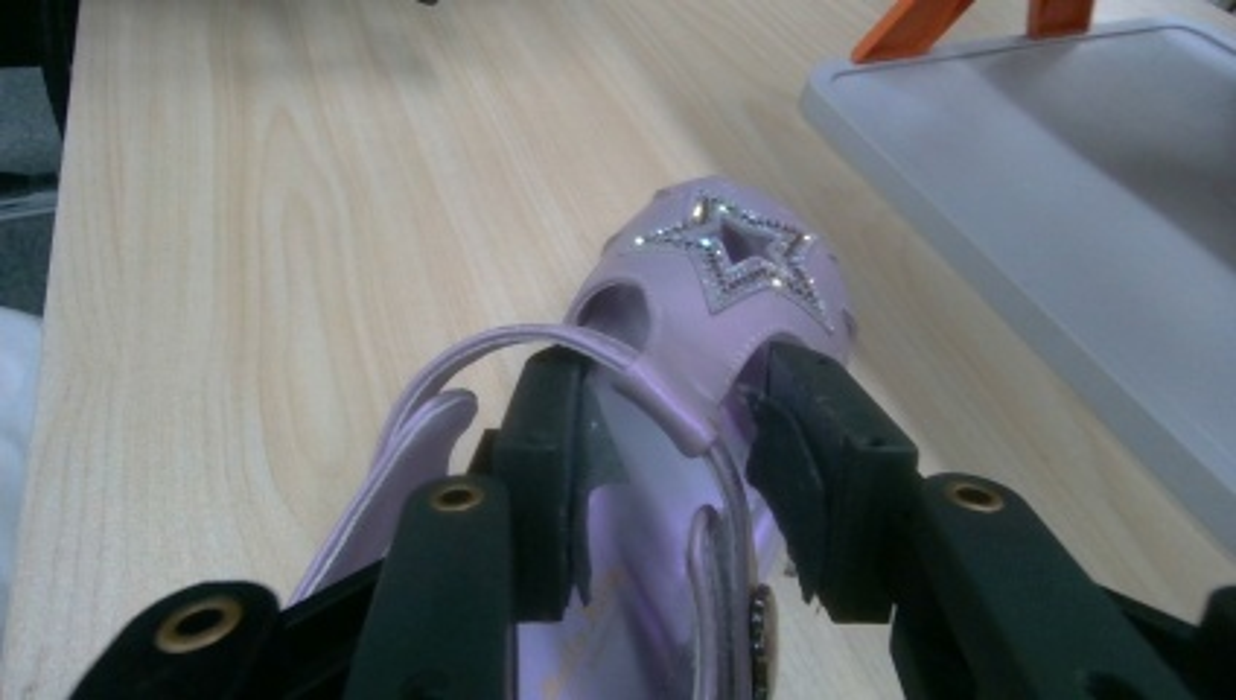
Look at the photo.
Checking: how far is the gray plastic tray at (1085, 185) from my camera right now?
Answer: Roughly 9 in
